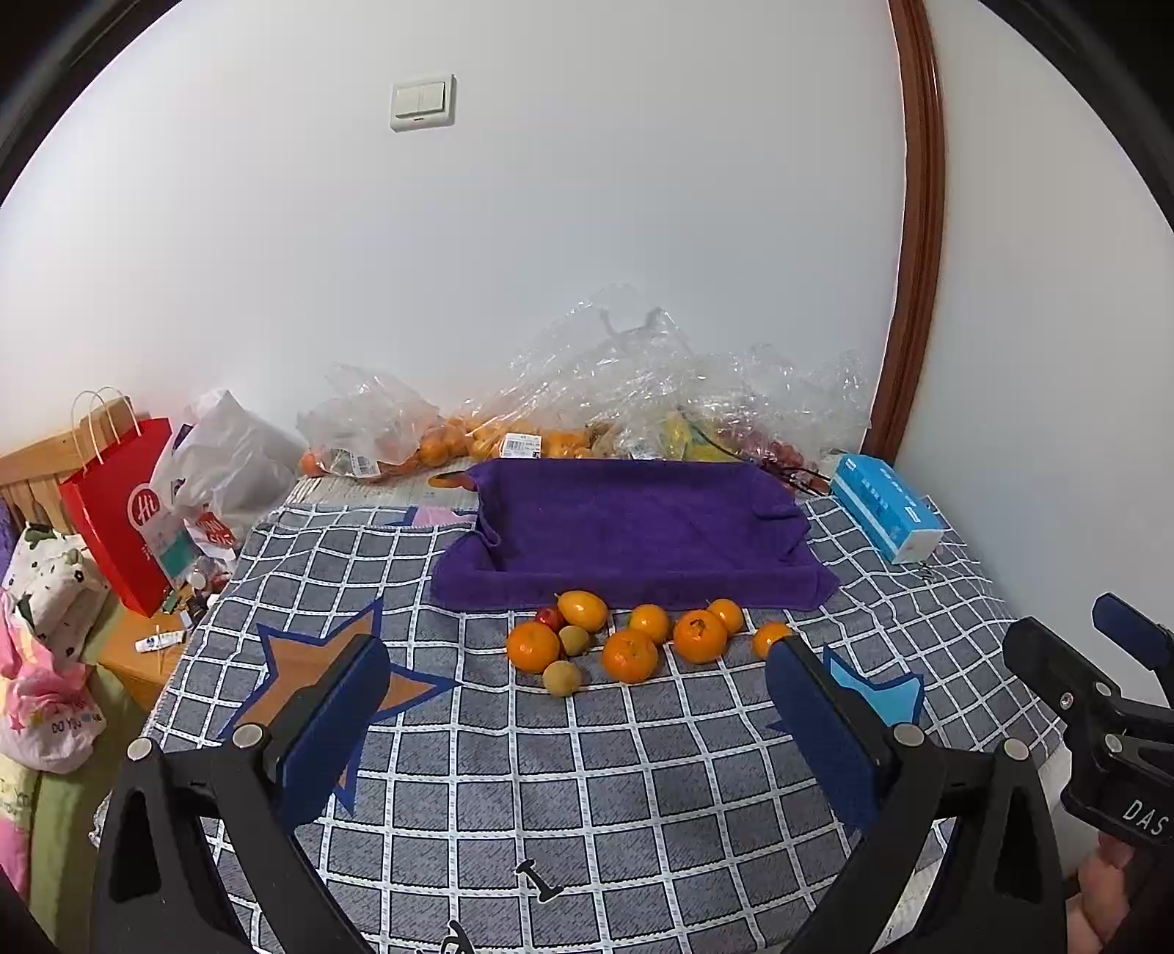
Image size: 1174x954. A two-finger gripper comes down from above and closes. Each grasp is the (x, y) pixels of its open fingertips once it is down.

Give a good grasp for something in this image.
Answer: [[588, 655], [668, 670]]

